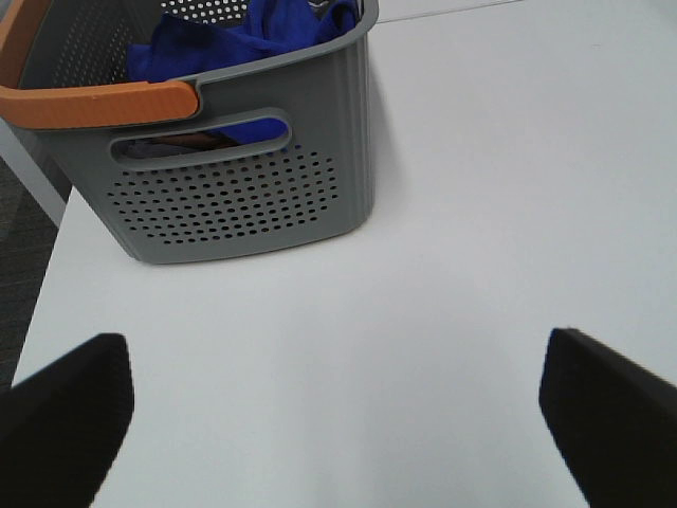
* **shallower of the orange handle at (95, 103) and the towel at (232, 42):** orange handle
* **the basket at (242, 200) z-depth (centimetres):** 40.0
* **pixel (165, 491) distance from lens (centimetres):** 34.6
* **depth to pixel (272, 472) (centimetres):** 34.6
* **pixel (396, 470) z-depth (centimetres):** 33.9
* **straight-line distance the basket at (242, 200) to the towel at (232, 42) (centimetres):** 18.0
